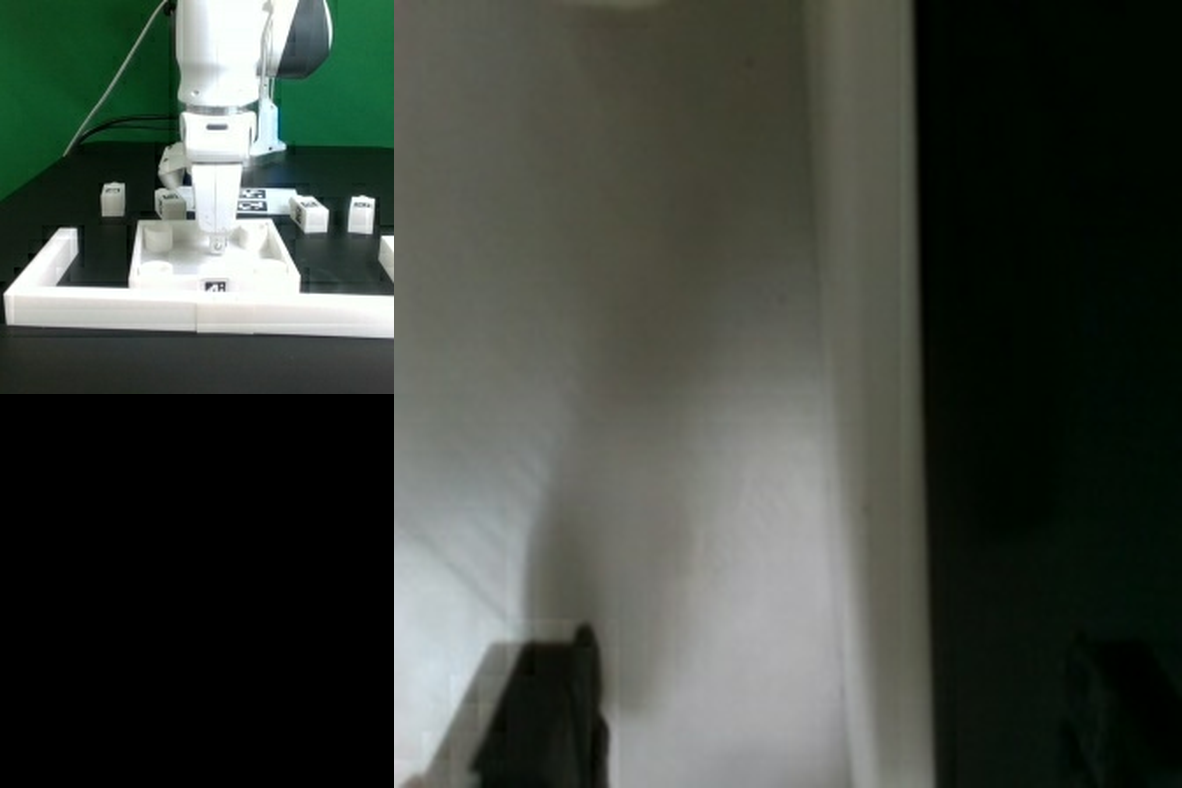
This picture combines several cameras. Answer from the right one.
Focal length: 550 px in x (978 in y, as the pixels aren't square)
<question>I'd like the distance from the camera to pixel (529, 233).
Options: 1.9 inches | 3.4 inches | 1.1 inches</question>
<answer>3.4 inches</answer>
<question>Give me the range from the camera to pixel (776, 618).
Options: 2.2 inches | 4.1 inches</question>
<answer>4.1 inches</answer>
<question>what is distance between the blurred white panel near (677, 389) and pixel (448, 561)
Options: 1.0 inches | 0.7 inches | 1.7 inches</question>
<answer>1.7 inches</answer>
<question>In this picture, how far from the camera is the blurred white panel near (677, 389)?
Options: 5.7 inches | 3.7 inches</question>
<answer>3.7 inches</answer>
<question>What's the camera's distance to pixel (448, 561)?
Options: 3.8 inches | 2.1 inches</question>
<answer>3.8 inches</answer>
